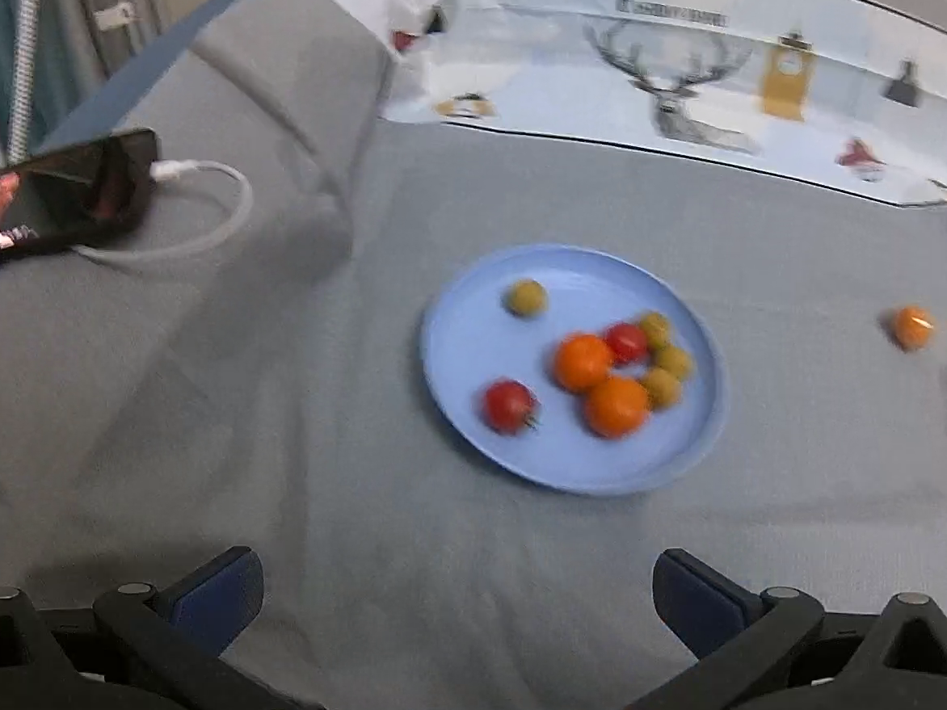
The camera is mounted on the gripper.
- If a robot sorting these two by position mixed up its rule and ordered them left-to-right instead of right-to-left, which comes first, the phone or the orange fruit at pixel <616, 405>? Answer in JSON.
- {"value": "the phone"}
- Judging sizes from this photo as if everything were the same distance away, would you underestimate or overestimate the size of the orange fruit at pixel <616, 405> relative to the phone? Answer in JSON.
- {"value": "underestimate"}
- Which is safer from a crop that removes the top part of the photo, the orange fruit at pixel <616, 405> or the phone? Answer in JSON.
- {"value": "the orange fruit"}
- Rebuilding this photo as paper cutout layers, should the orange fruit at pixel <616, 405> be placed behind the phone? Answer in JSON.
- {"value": "yes"}
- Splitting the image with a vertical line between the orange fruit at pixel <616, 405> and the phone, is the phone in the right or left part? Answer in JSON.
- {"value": "left"}
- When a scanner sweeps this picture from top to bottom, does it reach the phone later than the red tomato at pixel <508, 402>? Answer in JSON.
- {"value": "no"}
